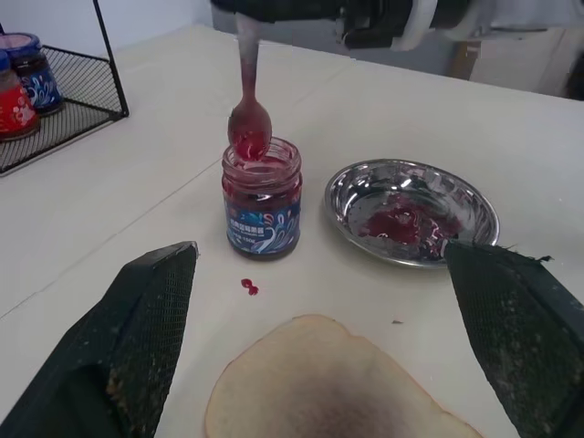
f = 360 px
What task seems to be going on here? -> A robot seems to be scooping jam with a spoon.
In this picture, how far from the camera is the spot at (262, 274) in mm? A rough figure will do. Answer in a sentence. -> The camera depth at the spot at (262, 274) is 267 mm.
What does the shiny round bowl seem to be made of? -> Shiny metal
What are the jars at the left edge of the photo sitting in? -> The jars at the left edge are in a black wire basket.
Find how much deeper the spot at (129, 205) is than the spot at (481, 22) in this image. Measure in mm. A rough figure will do. Answer in a sentence. -> The camera's distance to the spot at (129, 205) is greater than its distance to the spot at (481, 22) by 132 mm.
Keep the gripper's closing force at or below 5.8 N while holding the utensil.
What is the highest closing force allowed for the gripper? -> 5.8 N
From the camera, how far is the spot at (47, 297) in mm? A rough figure will do. Answer in a sentence. -> Seen from the camera, the spot at (47, 297) lies at a depth of 246 mm.
